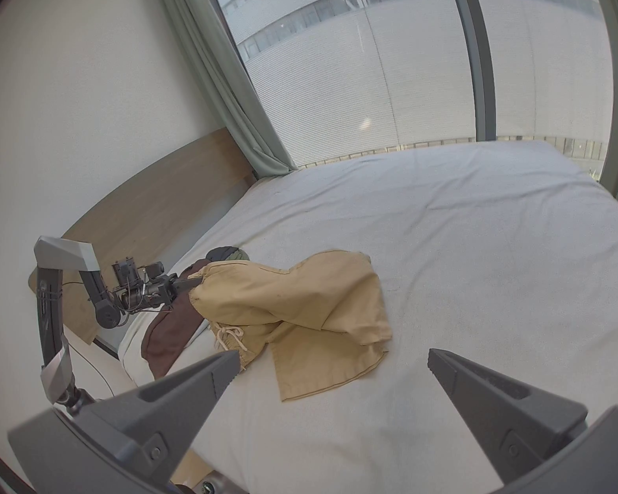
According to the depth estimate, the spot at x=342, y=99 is 1089 mm from the camera.
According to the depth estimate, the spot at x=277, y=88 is 1158 mm from the camera.
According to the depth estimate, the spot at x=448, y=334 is 286 mm from the camera.
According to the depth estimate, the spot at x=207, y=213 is 1231 mm from the camera.
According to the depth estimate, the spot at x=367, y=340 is 322 mm from the camera.
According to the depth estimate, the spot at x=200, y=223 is 1191 mm from the camera.
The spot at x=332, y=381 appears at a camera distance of 322 mm.
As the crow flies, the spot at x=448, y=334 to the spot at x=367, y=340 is 145 mm.
